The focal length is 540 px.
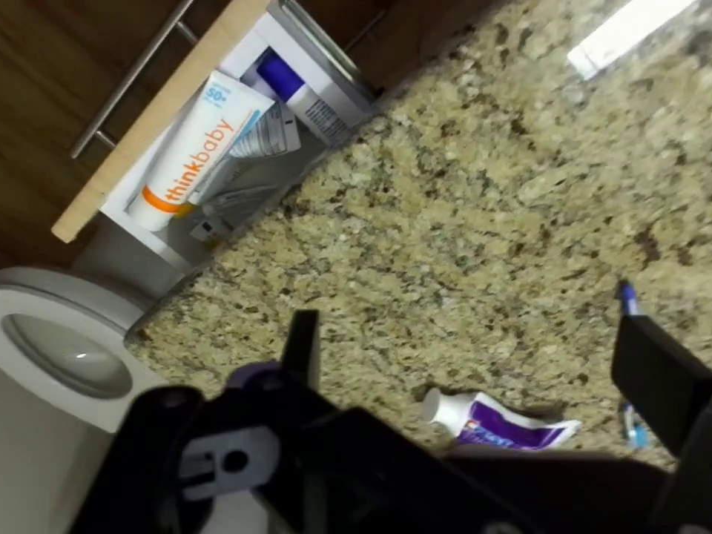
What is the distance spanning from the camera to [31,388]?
1.342 m

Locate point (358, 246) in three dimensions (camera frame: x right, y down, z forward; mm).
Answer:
(2, -16, 417)

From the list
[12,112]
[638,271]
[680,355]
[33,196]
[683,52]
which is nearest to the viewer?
[680,355]

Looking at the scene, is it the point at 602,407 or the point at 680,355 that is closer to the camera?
the point at 680,355

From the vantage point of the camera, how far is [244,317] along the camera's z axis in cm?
48.0

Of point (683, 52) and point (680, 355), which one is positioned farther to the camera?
point (683, 52)

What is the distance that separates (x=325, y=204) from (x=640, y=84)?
21.6 centimetres

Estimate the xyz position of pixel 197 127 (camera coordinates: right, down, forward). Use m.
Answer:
(-0.127, -0.112, 0.441)

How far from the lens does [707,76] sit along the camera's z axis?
0.310m

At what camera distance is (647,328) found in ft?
0.472

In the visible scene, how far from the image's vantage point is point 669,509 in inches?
2.88

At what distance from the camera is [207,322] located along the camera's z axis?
489mm

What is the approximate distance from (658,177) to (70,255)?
5.218 feet

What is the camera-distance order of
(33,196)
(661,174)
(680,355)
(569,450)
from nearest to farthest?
(680,355) < (661,174) < (569,450) < (33,196)

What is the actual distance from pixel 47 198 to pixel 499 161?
1439 mm

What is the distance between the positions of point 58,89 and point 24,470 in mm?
985

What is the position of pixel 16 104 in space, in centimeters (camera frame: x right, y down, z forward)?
(-80.0, -38.3, 131.2)

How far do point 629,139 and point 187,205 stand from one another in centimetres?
36.6

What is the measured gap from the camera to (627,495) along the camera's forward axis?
0.282ft

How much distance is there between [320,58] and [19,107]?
1200 millimetres

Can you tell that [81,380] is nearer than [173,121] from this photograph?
No

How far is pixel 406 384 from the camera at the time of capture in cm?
49.9

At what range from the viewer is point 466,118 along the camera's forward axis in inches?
13.59
